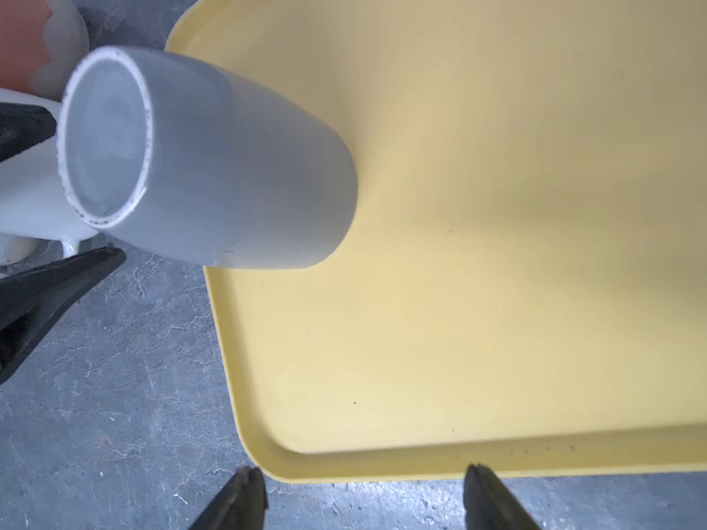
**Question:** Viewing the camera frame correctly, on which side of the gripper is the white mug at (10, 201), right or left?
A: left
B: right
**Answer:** A

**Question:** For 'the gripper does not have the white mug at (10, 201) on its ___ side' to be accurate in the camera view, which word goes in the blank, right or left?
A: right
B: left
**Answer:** A

